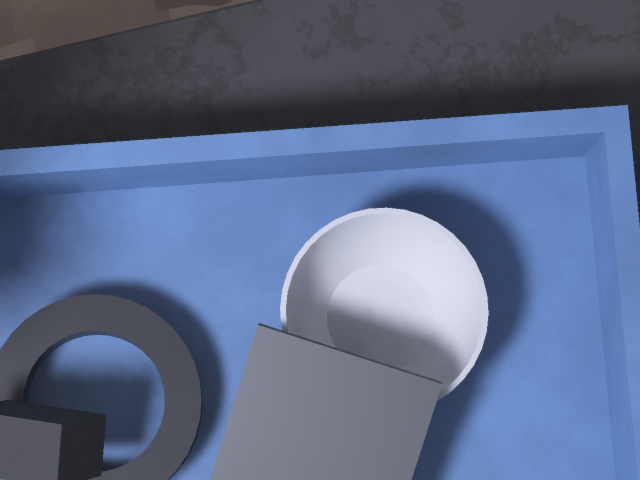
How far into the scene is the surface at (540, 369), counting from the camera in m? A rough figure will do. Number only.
1.2
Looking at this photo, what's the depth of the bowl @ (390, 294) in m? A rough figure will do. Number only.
1.2
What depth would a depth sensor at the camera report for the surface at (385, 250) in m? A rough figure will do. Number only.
1.2
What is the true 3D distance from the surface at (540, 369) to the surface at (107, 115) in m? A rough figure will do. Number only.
0.3
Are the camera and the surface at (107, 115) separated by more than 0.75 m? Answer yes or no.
yes
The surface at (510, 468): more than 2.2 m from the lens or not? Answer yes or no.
no
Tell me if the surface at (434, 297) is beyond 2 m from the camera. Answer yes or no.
no
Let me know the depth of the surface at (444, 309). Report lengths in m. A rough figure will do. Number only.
1.2
